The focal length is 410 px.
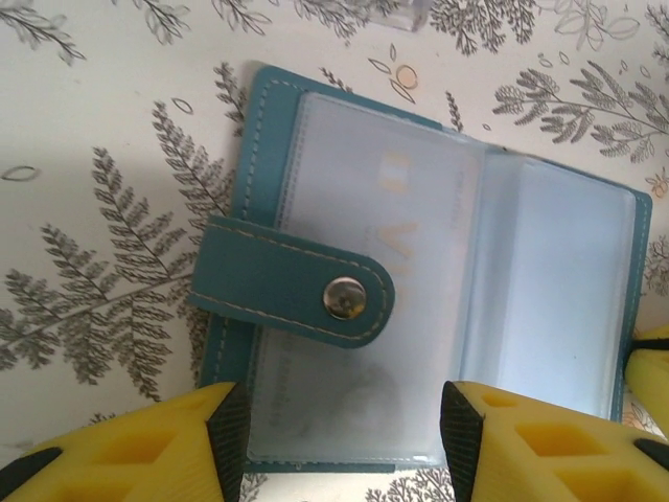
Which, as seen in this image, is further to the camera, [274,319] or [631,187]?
[631,187]

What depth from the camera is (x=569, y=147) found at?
153 mm

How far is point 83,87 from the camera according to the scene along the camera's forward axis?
0.094 m

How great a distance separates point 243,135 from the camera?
10.6cm

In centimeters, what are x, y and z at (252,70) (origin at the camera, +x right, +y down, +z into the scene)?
(-2.3, -4.9, 10.9)

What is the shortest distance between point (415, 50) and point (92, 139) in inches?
3.80

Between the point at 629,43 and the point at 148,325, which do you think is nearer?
the point at 148,325

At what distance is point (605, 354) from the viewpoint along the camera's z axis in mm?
141

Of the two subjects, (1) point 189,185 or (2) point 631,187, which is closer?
(1) point 189,185

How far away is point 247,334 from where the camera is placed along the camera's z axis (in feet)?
0.341

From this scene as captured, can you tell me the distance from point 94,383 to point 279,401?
4.4 centimetres

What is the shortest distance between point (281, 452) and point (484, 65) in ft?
0.451

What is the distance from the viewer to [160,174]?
0.328 ft

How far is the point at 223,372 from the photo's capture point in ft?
0.336

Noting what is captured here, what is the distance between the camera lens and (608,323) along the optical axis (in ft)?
0.466

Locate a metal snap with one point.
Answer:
[345, 298]

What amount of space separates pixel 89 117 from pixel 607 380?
0.177 m

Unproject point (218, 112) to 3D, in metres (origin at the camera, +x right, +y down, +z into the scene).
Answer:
(-0.031, -0.036, 0.106)
